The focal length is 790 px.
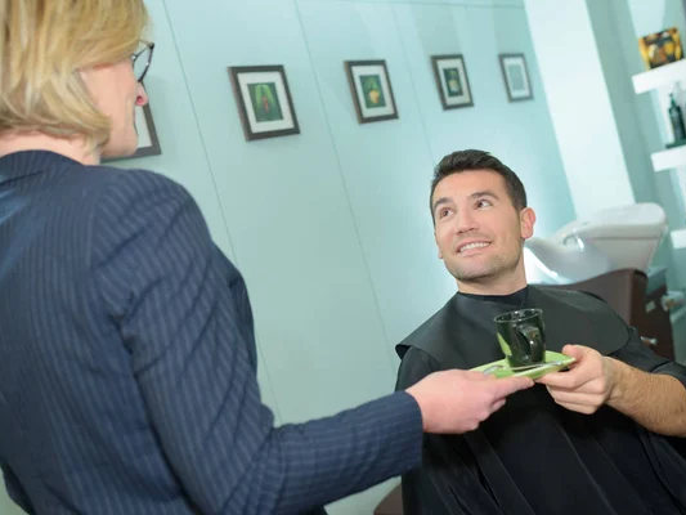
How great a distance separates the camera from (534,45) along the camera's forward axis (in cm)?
488

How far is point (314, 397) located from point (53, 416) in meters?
2.36

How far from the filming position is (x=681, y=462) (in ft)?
6.19

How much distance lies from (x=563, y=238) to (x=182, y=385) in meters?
3.49

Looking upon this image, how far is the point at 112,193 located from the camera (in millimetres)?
905

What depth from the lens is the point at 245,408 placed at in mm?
918

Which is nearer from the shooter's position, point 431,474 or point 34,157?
point 34,157

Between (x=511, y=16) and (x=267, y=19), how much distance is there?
89.4 inches

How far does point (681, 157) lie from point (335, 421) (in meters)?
3.90

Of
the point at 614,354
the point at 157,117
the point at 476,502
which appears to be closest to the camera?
the point at 476,502

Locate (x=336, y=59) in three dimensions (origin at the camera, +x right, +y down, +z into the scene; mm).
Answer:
(-30, -919, 3686)

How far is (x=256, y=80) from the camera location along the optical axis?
10.7 ft

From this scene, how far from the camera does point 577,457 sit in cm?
189

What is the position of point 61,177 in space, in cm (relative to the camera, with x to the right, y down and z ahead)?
(-34, -10, 97)

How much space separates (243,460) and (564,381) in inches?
32.9

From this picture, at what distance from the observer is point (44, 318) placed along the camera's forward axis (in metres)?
0.91

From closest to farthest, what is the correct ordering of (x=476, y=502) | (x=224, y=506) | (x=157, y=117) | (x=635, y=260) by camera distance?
(x=224, y=506)
(x=476, y=502)
(x=157, y=117)
(x=635, y=260)

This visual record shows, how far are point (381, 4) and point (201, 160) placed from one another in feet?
5.03

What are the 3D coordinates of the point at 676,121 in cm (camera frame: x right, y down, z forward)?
(187, -76, 443)

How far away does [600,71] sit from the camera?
4676 millimetres

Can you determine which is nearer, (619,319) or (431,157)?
(619,319)

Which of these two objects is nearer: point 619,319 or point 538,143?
point 619,319

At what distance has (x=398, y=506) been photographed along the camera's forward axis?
3159mm
